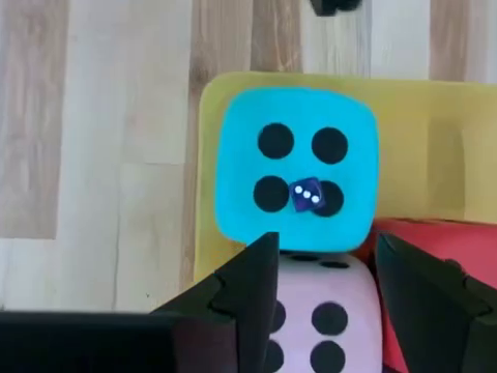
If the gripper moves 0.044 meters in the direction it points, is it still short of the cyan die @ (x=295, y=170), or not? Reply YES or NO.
YES.
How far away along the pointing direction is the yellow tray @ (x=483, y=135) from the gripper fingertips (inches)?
5.9 inches.
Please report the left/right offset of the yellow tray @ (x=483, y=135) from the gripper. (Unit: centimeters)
Right by 12.6 centimeters.
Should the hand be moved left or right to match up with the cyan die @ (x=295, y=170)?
Left.
